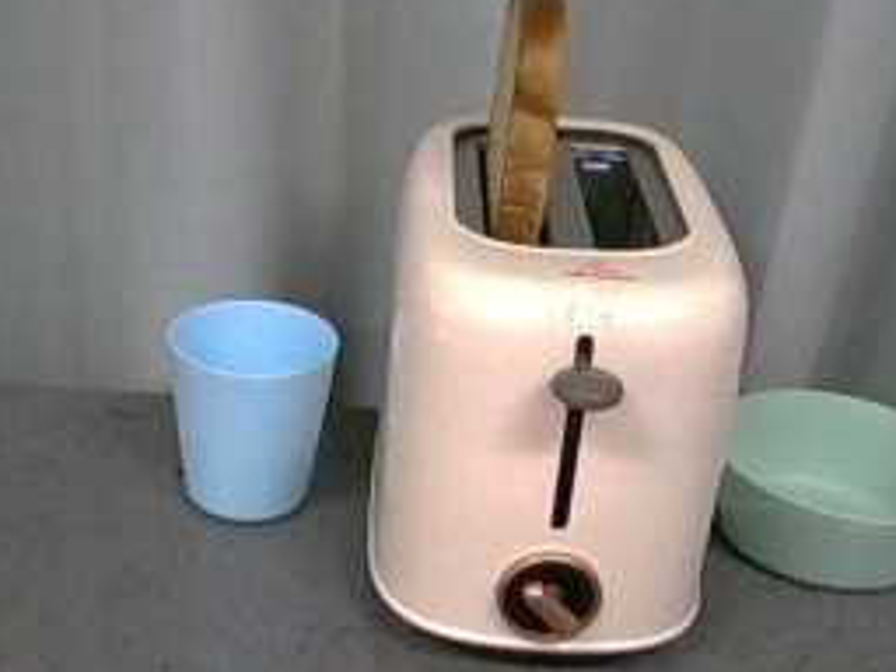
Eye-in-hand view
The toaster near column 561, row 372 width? Roughly 0.125 meters
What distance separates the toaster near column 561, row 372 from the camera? Roughly 0.481 meters
